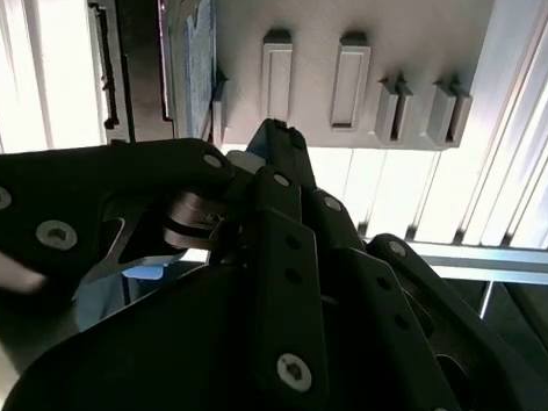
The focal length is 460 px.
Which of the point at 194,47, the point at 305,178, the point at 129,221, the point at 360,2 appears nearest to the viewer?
the point at 129,221

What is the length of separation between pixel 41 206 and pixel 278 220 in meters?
0.048

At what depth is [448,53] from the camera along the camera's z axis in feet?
0.952

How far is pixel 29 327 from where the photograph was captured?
72mm

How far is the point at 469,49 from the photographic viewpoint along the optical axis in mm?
289

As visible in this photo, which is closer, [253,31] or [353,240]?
[353,240]

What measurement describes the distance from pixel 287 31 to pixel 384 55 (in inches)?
2.50

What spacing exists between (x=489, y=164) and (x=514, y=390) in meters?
0.281

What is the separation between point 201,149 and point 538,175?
31.5cm

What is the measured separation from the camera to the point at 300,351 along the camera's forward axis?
73 millimetres

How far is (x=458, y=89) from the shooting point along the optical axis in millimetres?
290

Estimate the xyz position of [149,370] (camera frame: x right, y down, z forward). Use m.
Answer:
(-0.018, 0.024, 0.067)

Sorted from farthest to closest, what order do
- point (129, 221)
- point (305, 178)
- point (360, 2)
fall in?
point (360, 2) > point (305, 178) > point (129, 221)

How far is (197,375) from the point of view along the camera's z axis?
0.228ft

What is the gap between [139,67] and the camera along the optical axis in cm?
14.1

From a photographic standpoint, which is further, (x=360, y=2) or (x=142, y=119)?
(x=360, y=2)

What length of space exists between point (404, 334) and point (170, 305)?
0.138 ft

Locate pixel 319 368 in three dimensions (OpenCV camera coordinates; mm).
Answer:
(7, 25, 72)

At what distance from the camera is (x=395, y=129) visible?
0.975ft

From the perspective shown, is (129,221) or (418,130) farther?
(418,130)

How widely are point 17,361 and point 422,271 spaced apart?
0.090 meters

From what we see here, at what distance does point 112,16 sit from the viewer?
132 millimetres

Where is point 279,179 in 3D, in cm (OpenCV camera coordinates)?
(0.1, -0.7, 12.4)
